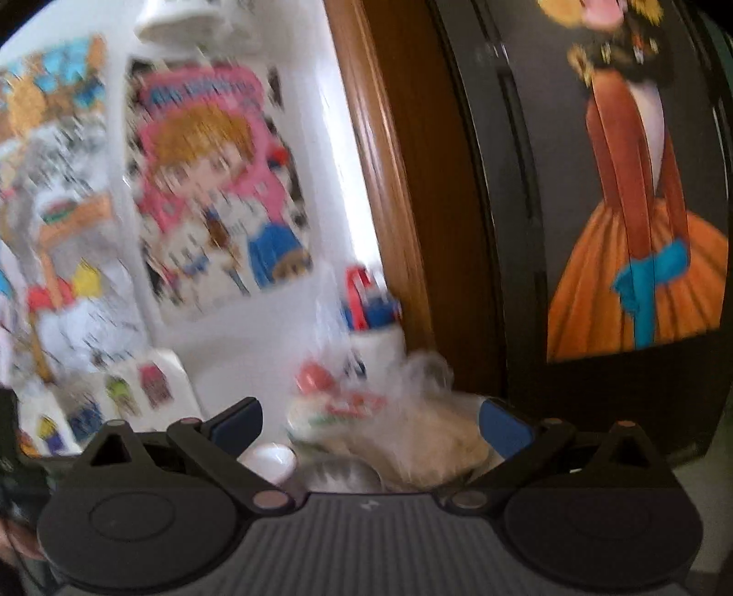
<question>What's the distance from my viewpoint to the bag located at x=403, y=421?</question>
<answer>40.0 cm.</answer>
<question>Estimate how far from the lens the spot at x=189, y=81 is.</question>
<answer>34.9 cm.</answer>
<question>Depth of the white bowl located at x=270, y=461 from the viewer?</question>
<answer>43.3 cm.</answer>
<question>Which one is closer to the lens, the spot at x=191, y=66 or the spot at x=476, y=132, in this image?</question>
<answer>The spot at x=191, y=66.</answer>
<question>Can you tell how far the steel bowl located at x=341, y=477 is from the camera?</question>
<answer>36.2 cm.</answer>
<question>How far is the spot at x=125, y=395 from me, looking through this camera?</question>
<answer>35.4 cm.</answer>
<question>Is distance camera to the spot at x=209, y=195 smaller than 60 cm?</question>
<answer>Yep.</answer>
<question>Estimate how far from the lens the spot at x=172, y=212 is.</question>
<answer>37.9 cm.</answer>
